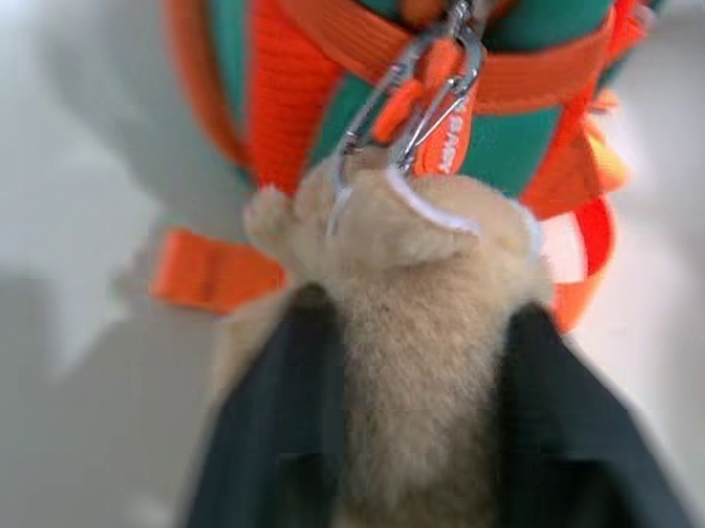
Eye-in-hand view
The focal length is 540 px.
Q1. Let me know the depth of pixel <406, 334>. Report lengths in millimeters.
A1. 73 millimeters or so.

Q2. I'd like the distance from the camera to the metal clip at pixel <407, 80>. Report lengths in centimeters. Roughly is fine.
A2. I'd say 9 centimeters.

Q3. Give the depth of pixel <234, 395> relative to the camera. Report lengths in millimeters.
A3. 70 millimeters.

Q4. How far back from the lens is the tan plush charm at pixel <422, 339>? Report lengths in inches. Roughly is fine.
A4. Somewhere near 3 inches.

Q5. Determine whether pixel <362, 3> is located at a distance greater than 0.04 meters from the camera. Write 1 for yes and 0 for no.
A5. 1

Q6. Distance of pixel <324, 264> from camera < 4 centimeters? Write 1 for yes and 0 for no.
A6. 0

